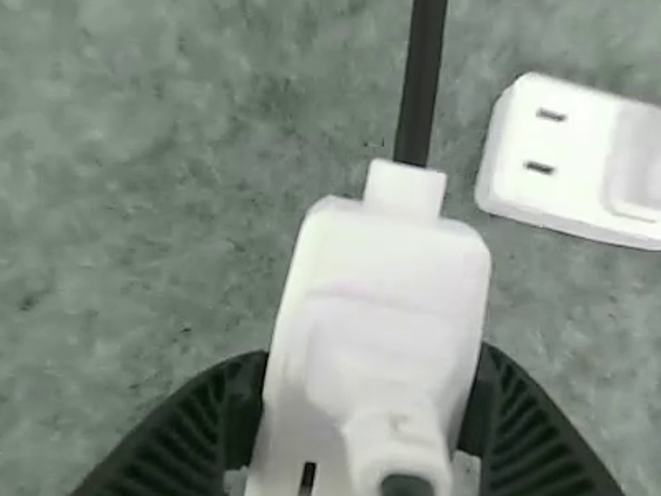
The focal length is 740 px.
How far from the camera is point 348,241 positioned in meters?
0.118

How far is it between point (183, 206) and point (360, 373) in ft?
0.250

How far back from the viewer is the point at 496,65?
18.0 cm

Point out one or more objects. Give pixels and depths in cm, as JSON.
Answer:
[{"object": "white corded socket", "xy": [376, 292], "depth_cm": 11.7}]

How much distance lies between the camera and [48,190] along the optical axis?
0.570 ft

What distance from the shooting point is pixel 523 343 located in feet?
0.567

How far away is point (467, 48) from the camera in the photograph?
18.1 cm

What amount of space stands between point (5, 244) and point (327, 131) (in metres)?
0.076

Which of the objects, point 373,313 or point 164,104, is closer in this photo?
point 373,313

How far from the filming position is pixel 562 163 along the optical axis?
0.157 metres

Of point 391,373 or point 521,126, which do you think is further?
point 521,126

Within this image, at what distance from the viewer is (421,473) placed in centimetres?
9.0

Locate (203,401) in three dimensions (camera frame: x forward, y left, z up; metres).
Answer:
(0.114, 0.019, -0.023)

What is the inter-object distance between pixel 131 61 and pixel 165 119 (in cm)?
1.6

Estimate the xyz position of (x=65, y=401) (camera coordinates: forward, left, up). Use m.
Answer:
(0.169, 0.058, -0.034)

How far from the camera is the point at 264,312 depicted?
0.172 metres
